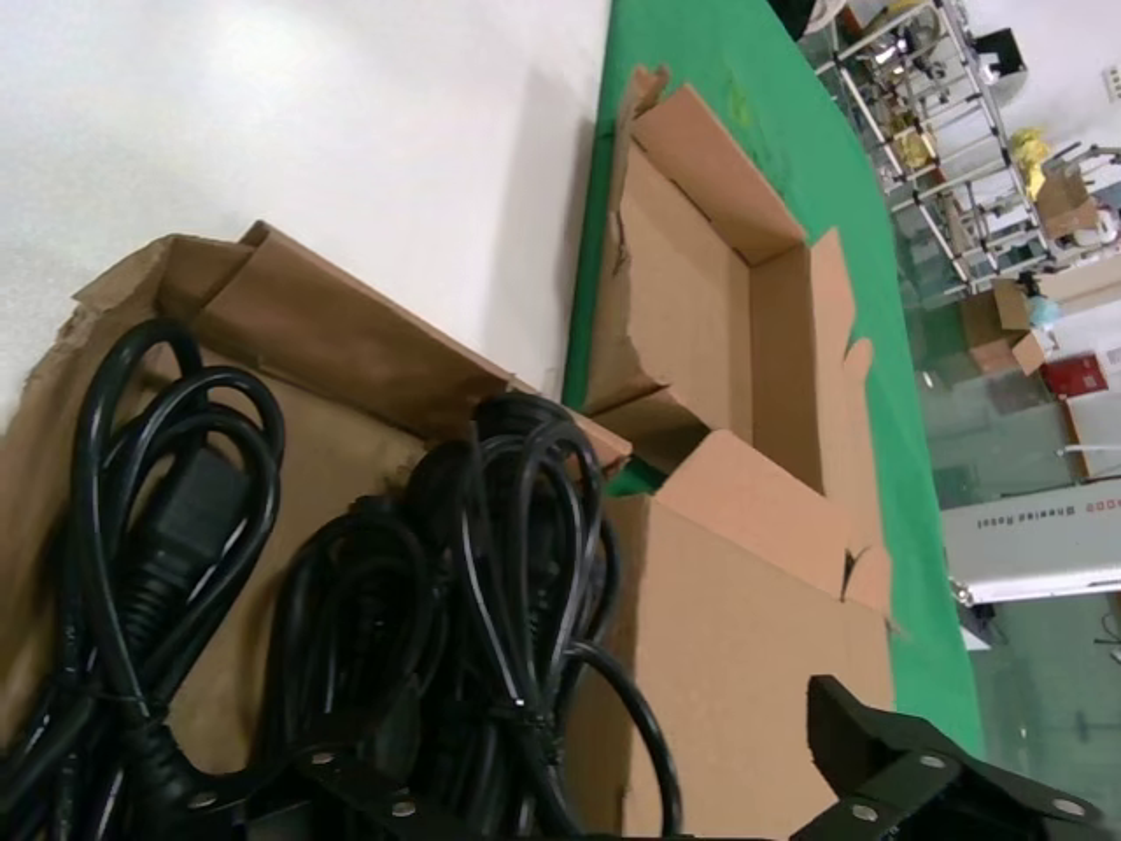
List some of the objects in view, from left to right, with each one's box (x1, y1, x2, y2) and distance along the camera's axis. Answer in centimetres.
- open cardboard box: [0, 224, 511, 771]; 25.4 cm
- black power cable: [0, 321, 284, 839]; 18.5 cm
- black power cable: [256, 498, 445, 780]; 22.7 cm
- open cardboard box: [568, 431, 893, 837]; 33.7 cm
- open cardboard box: [585, 68, 890, 580]; 50.8 cm
- open cardboard box: [958, 280, 1046, 375]; 468.5 cm
- yellow plastic bag: [1011, 128, 1051, 200]; 408.6 cm
- open cardboard box: [1035, 166, 1098, 240]; 434.4 cm
- red box: [1040, 354, 1109, 399]; 575.6 cm

